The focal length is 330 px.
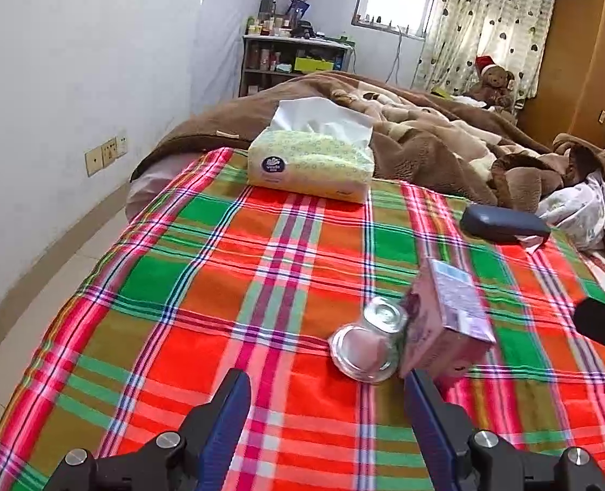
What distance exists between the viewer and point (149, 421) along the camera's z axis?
14.6cm

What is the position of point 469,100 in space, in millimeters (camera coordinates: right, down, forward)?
(1194, -1123, 2074)

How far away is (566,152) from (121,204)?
164.4 cm

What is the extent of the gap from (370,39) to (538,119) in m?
1.40

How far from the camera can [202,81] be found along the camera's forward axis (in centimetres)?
164.4

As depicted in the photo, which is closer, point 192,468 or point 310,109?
point 192,468

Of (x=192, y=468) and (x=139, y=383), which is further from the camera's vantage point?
(x=139, y=383)

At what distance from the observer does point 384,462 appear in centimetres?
14.3

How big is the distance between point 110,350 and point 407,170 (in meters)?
0.50

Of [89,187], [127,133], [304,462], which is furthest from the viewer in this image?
[127,133]

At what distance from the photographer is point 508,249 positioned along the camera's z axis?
1.129 feet

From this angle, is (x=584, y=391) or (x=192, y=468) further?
(x=584, y=391)

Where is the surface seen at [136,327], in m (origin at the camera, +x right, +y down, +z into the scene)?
(-0.111, 0.051, 0.197)

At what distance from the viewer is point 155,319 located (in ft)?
0.67

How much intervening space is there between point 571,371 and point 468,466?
0.24m

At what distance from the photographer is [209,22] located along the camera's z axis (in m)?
1.48

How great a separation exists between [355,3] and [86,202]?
2.31 metres

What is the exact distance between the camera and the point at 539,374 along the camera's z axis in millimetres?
197

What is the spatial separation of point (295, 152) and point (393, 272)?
0.550ft

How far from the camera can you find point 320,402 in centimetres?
17.2

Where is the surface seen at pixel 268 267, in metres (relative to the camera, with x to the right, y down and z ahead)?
(-0.027, 0.017, 0.263)

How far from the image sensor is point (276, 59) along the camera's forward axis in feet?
6.95

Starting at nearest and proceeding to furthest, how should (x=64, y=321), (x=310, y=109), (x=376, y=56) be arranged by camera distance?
(x=64, y=321) → (x=310, y=109) → (x=376, y=56)
